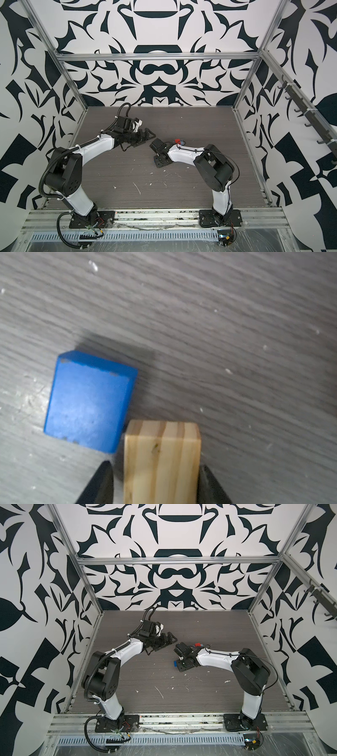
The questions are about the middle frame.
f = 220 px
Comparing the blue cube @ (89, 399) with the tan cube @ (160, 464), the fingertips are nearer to the tan cube.
